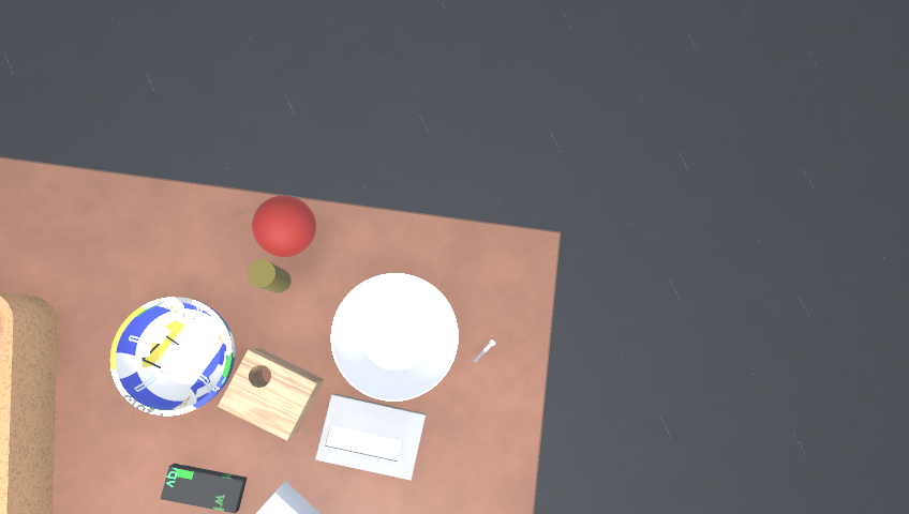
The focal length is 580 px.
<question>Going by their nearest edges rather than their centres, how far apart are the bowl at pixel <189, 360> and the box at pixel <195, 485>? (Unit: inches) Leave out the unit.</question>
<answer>2</answer>
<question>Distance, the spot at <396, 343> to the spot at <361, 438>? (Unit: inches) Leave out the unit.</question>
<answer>4</answer>
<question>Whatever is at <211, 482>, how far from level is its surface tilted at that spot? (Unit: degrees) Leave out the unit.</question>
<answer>0</answer>
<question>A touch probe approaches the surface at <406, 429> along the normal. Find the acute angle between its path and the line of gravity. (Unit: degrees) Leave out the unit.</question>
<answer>0</answer>
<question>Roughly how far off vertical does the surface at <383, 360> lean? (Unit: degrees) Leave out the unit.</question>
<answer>89</answer>
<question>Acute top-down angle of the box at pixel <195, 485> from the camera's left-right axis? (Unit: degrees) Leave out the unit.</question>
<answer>12</answer>
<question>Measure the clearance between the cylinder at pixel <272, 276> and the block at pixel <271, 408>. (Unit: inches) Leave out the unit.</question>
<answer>2</answer>
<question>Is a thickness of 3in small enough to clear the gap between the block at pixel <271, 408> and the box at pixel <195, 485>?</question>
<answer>no</answer>
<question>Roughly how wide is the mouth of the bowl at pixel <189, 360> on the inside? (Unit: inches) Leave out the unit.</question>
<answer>4</answer>
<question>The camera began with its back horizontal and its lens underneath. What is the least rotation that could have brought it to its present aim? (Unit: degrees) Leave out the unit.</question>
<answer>9</answer>
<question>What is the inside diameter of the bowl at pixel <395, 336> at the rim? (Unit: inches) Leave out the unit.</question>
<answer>4</answer>
